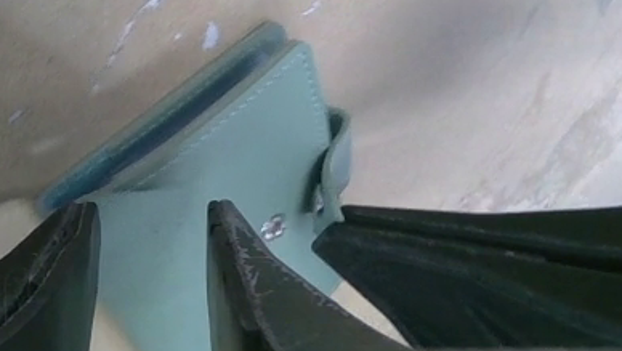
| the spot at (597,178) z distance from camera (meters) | 0.560 |
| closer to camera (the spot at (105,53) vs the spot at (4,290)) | spot at (4,290) |
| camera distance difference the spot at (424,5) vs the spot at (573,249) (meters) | 0.068 |
